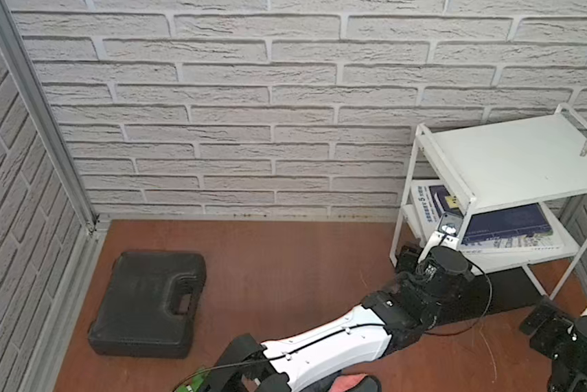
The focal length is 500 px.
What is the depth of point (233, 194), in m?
1.22
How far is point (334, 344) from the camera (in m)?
0.61
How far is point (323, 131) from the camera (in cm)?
107.3
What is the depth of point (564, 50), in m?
0.94
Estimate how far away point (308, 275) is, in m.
1.14
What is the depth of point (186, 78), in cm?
97.6
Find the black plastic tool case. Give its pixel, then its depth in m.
(124, 306), 1.002 m
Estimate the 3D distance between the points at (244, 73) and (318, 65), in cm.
14.6
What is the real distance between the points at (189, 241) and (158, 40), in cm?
44.6
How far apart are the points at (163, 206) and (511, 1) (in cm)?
86.1
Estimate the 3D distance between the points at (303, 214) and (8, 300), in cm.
67.2
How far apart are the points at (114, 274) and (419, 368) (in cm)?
66.3
